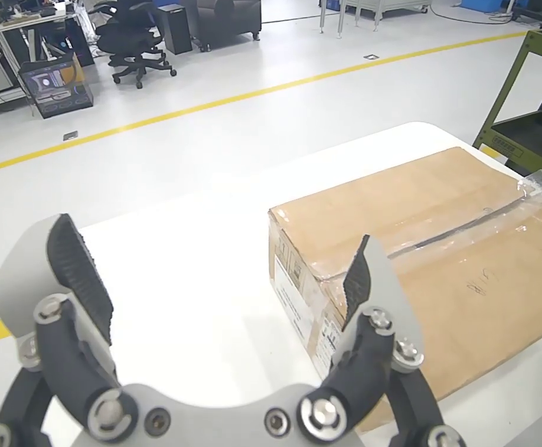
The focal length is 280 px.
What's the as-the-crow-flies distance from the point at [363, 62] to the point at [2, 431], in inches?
134.9
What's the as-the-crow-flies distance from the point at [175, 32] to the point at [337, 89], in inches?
86.6
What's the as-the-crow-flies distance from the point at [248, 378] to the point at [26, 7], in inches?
150.9
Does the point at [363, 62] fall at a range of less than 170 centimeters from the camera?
no
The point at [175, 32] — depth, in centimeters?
321.3
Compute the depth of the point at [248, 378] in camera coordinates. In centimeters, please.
37.6
